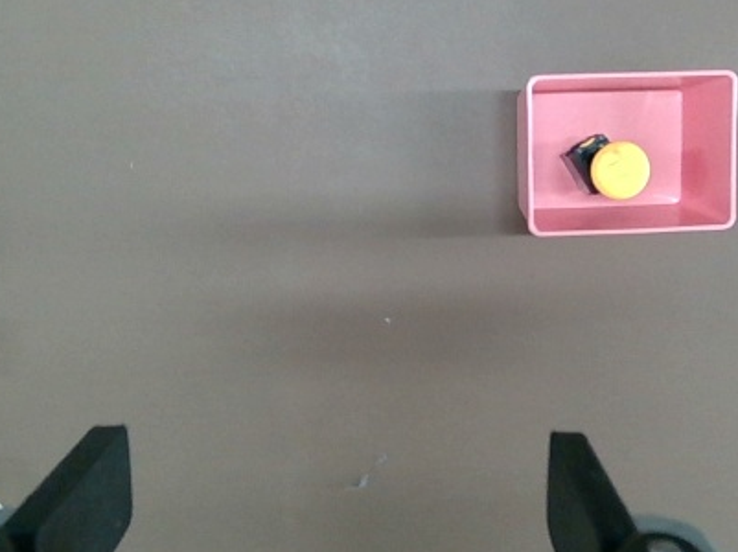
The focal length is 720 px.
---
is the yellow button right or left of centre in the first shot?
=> right
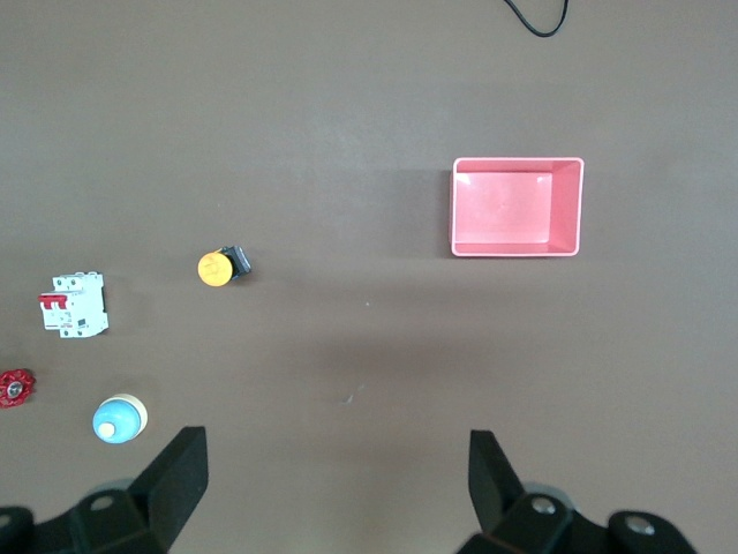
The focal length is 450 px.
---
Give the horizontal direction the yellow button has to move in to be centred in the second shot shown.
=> right
